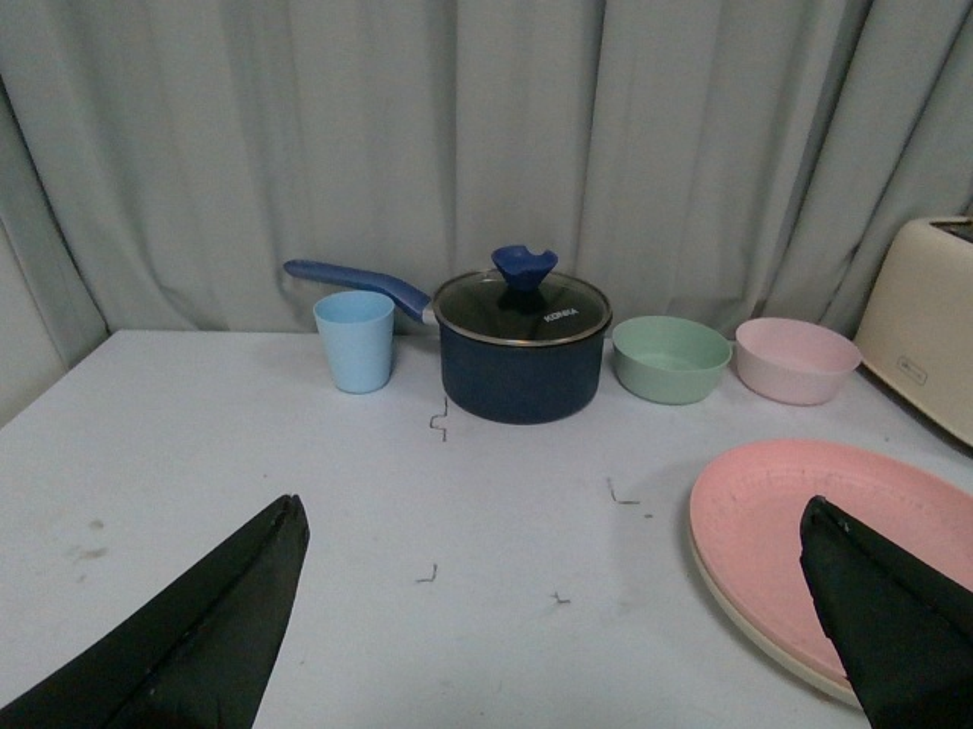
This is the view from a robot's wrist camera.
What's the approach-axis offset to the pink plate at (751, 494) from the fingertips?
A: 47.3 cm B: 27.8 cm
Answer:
B
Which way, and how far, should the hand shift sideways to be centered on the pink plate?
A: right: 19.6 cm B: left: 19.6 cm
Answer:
A
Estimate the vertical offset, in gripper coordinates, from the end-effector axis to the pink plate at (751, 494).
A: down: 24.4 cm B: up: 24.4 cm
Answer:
A
